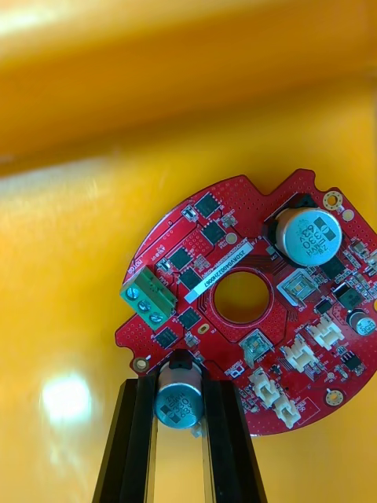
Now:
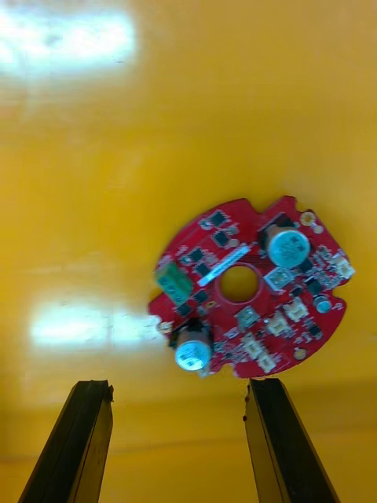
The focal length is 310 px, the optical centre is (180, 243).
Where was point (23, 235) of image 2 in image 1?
out of view
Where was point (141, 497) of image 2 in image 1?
out of view
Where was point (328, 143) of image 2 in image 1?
[109, 367]
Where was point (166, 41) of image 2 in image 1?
out of view
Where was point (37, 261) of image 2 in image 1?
out of view
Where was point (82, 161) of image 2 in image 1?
out of view
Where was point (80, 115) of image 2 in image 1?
out of view
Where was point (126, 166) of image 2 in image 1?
out of view
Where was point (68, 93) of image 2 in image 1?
out of view
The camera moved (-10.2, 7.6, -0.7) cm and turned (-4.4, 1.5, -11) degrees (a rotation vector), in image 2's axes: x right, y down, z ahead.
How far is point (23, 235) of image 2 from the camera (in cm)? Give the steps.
Same point in image 1: out of view, so can't triangulate
Depth ≈ 13.7 cm
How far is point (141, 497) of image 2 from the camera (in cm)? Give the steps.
Same point in image 1: out of view, so can't triangulate
Depth ≈ 18.7 cm
